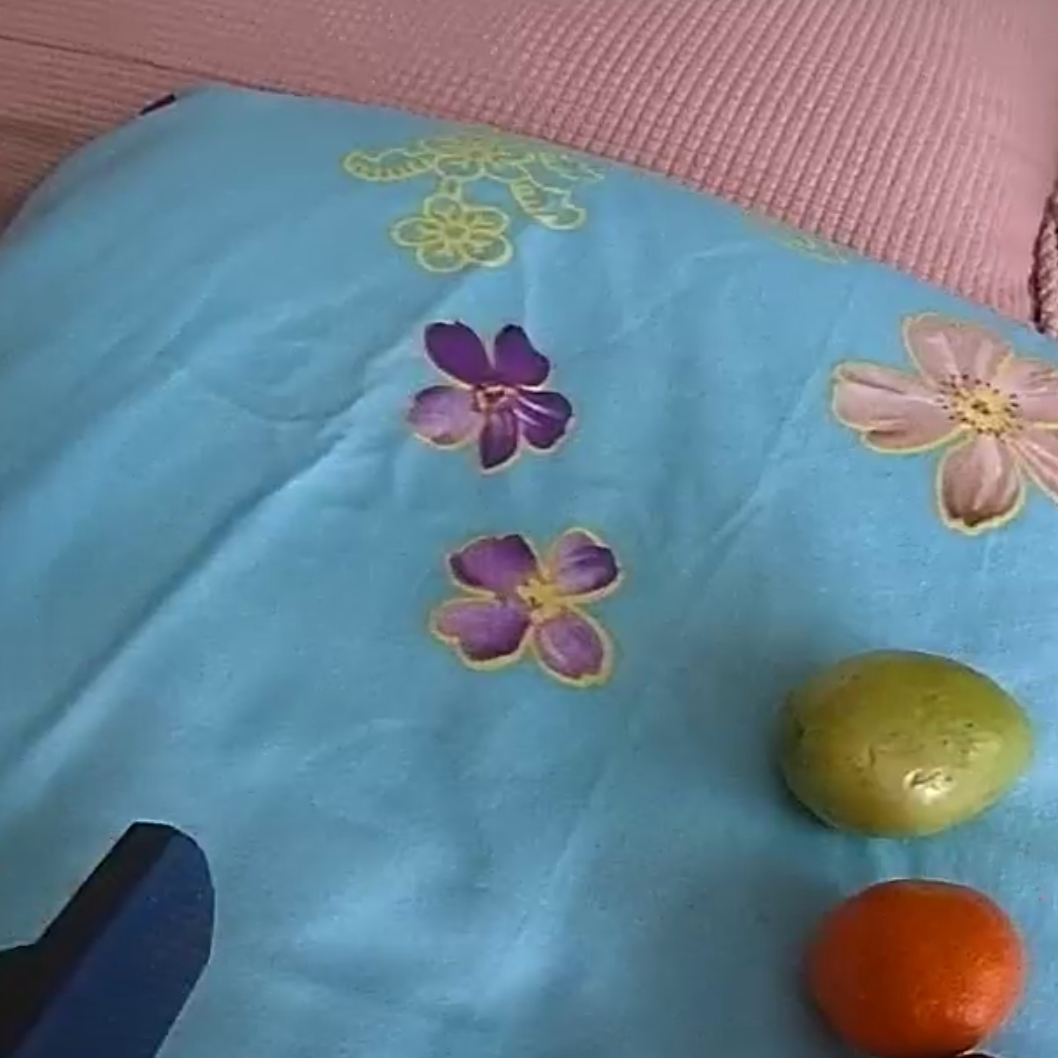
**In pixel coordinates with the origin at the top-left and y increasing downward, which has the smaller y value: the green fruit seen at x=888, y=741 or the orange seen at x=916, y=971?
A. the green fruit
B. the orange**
A

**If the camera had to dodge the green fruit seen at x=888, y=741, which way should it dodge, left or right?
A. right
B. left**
B

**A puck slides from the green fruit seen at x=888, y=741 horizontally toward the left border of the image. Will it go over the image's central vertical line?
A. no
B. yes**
B

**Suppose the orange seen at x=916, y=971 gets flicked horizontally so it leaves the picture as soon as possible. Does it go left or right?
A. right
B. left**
A

